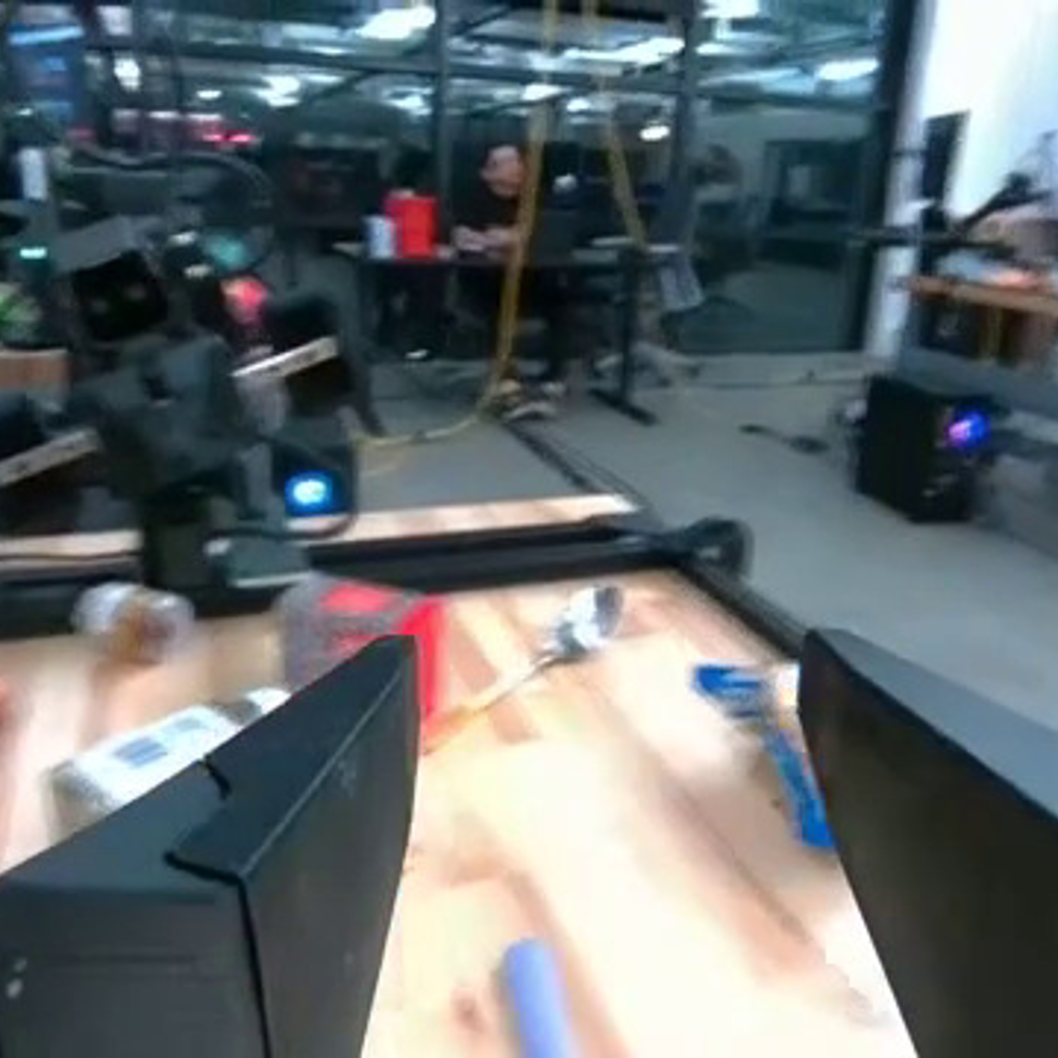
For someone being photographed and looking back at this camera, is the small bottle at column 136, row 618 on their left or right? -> right
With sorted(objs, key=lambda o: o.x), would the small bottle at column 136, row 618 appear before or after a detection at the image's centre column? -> before
